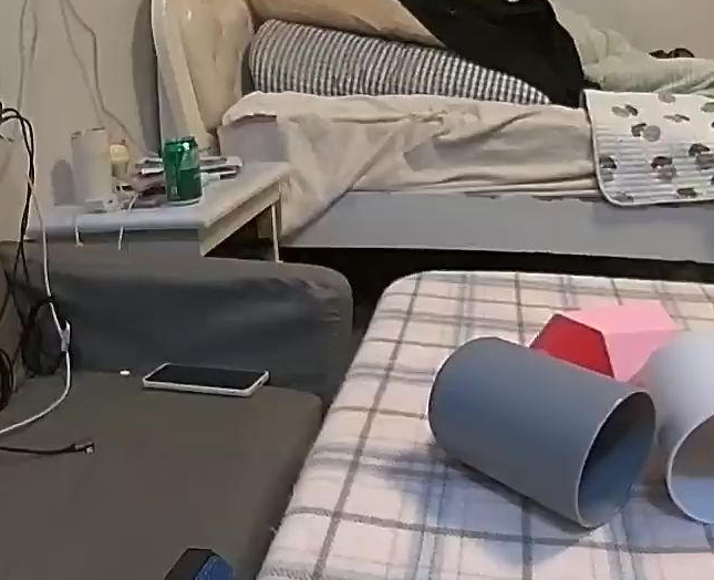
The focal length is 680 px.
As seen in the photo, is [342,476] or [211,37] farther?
[211,37]

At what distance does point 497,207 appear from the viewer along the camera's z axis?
152.4cm

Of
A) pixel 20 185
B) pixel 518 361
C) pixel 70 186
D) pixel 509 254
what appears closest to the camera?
pixel 518 361

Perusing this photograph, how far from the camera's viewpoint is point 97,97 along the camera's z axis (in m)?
1.385

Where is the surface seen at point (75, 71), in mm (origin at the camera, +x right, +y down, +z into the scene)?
(-595, -459, 1289)

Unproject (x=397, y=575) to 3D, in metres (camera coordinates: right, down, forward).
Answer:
(0.015, 0.125, 0.283)

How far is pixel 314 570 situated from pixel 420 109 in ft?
4.601

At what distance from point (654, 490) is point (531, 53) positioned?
61.32 inches

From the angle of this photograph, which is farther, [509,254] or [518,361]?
[509,254]

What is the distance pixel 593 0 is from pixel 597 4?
0.082 feet

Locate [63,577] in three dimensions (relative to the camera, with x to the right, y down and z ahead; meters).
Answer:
(-0.283, 0.251, 0.551)

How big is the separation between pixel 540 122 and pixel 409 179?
0.333 meters

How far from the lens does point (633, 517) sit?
0.998 ft

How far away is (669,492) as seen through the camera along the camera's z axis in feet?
0.958

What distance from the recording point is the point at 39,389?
0.902 m

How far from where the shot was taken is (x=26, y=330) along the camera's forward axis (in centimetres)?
93.9

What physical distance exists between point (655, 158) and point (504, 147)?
1.147ft

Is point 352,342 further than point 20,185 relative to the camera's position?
No

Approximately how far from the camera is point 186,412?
0.827 m

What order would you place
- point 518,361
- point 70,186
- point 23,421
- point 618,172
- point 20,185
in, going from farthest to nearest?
point 618,172 → point 70,186 → point 20,185 → point 23,421 → point 518,361

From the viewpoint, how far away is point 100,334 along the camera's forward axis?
946 mm

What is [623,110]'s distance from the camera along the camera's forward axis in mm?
1505

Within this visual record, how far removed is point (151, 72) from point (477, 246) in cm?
92.6
